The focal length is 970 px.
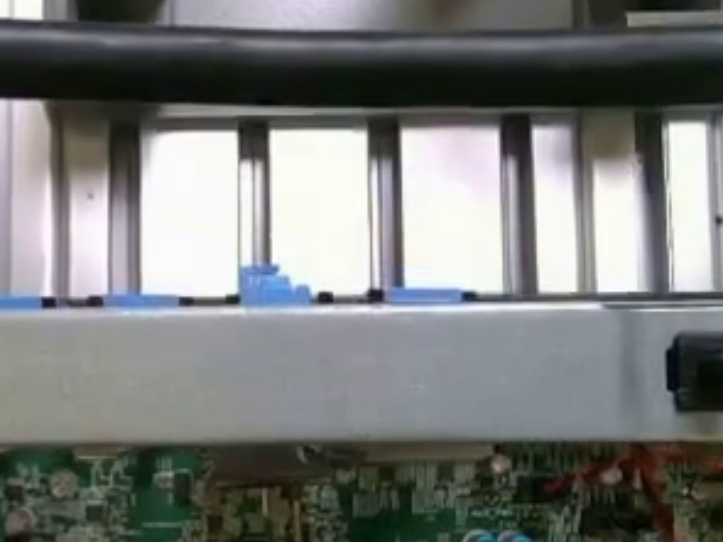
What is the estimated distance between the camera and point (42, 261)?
0.28 meters

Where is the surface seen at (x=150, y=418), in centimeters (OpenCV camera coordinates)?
(-2.5, 1.8, 11.4)

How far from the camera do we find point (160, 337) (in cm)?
11.5

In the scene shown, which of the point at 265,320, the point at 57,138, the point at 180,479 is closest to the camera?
the point at 265,320

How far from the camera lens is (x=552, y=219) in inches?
12.05

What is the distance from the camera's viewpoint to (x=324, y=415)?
0.383 ft

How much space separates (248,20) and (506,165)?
9.0 centimetres

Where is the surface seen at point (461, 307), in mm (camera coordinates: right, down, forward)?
(12, 5, 121)

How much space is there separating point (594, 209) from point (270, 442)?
0.21 m

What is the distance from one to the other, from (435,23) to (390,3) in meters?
0.01

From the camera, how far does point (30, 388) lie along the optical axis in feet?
0.37

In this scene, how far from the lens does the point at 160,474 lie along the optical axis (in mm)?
262

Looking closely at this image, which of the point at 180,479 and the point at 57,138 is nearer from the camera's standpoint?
the point at 180,479

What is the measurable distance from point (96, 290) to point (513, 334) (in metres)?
0.19

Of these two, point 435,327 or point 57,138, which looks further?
point 57,138

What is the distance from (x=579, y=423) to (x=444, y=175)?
0.618ft

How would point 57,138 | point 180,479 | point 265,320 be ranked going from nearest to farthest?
1. point 265,320
2. point 180,479
3. point 57,138

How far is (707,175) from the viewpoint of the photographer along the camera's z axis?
313mm

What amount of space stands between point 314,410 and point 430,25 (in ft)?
0.68

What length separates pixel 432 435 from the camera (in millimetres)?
118

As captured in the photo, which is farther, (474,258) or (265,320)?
(474,258)

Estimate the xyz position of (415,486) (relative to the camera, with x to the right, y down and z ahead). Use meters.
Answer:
(0.014, 0.060, 0.269)

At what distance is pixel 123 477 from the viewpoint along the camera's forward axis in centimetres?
26.1
